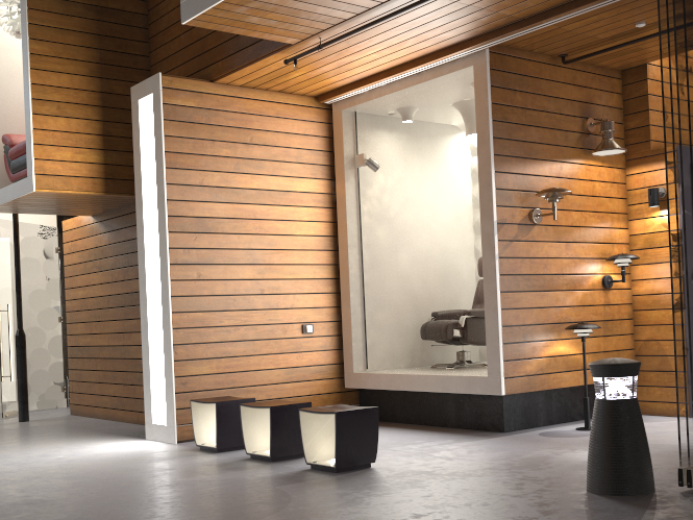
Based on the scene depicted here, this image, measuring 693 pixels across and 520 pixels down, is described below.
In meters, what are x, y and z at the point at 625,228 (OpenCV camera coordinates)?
(2.49, -0.28, 8.20)

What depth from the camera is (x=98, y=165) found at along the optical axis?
8660mm

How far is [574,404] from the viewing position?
25.7 feet

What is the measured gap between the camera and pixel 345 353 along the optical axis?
8643 mm

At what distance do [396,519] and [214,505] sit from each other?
1097 millimetres

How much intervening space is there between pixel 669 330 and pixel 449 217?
2573 millimetres

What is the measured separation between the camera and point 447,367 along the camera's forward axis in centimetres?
844

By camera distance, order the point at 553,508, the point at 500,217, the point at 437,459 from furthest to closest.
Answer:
the point at 500,217 → the point at 437,459 → the point at 553,508

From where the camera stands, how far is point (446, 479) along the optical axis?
5.32 meters

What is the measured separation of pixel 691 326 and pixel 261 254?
4.41 m

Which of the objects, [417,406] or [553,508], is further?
[417,406]

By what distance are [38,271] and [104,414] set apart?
246 centimetres

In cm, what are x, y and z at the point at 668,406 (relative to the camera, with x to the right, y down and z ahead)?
(278, 127, 784)

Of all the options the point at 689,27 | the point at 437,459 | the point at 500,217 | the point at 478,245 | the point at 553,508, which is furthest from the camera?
the point at 478,245

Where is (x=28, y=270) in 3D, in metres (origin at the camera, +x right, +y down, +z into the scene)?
(-3.86, 0.13, 11.32)

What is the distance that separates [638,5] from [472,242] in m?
3.57

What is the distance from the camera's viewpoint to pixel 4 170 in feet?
31.5

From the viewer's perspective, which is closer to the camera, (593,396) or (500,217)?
(500,217)

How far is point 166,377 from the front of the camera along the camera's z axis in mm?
7722

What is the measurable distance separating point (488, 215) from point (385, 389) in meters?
1.95

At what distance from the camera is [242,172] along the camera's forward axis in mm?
8203

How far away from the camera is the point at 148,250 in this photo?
7.99 metres

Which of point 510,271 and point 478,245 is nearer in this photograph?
point 510,271
